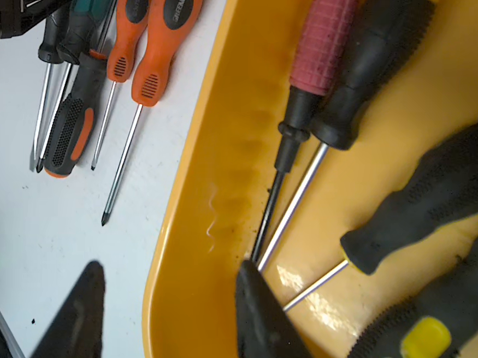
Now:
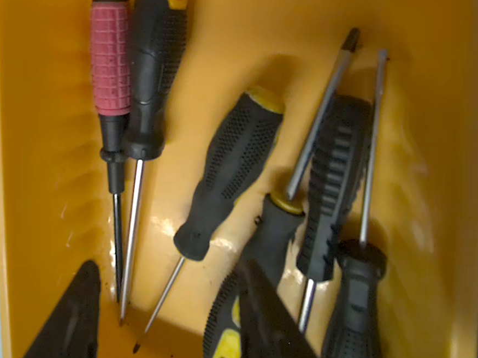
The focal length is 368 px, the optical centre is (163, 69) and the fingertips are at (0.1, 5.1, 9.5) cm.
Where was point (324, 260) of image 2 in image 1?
out of view
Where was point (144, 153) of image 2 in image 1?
[336, 139]
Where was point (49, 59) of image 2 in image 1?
[268, 16]
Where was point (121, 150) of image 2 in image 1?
[305, 129]
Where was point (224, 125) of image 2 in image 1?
[456, 138]
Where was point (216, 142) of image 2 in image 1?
[439, 153]
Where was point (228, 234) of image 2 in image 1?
[408, 262]
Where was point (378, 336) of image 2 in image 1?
out of view
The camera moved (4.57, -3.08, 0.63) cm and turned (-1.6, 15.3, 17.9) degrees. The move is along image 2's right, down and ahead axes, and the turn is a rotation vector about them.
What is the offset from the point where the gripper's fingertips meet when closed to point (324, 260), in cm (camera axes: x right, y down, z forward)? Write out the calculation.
Same point in image 1: out of view, so can't triangulate
Depth ≈ 15.1 cm
Right of the camera ≈ 6.6 cm
Down from the camera ≈ 7.3 cm
From the fingertips = (right, down, depth) - fingertips = (6.6, 7.3, 15.1) - (0.1, 5.1, 9.5) = (6.5, 2.2, 5.6) cm
Between the fingers? no
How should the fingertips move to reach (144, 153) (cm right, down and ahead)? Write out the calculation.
Same point in image 1: (336, 139)
Lens distortion: small
With the camera's turn undone = (336, 139) rotated by (1.6, -15.3, -17.9) degrees = (238, 86)
Shift in x = 238 - 144 = 94 px
Pixels from centre = 238 - 163 = 75 px
Depth = (focal length · move right - pixels from centre · move ahead) / shift = (368 · 4.57 - 75 · 0.63) / 94 = (1681.76 - 47.25) / 94 = 1634.51 / 94 = 17.4 cm
Right of the camera ≈ -0.9 cm
Down from the camera ≈ 3.7 cm
From the fingertips = (right, down, depth) - fingertips = (-0.9, 3.7, 17.4) - (0.1, 5.1, 9.5) = (-1.0, -1.4, 7.9) cm
Between the fingers? no
